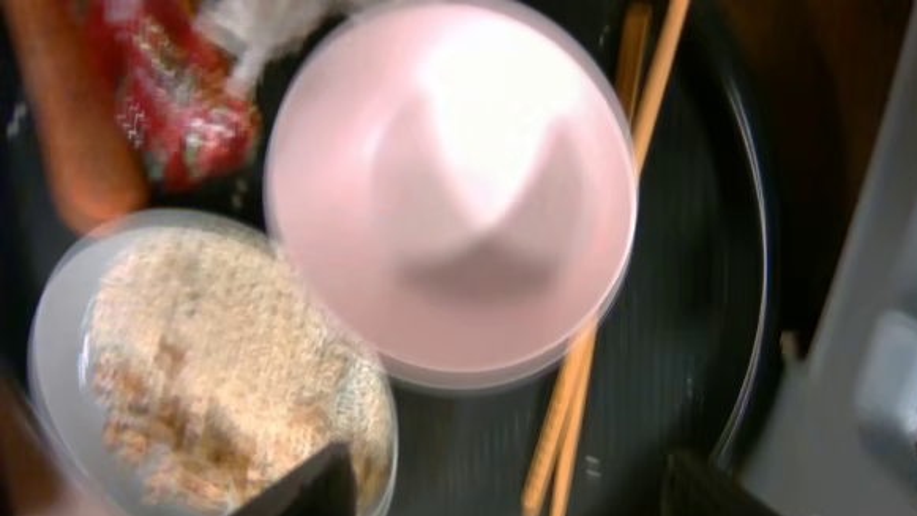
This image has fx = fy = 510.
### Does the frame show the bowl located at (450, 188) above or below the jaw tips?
above

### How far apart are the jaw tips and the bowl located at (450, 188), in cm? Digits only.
14

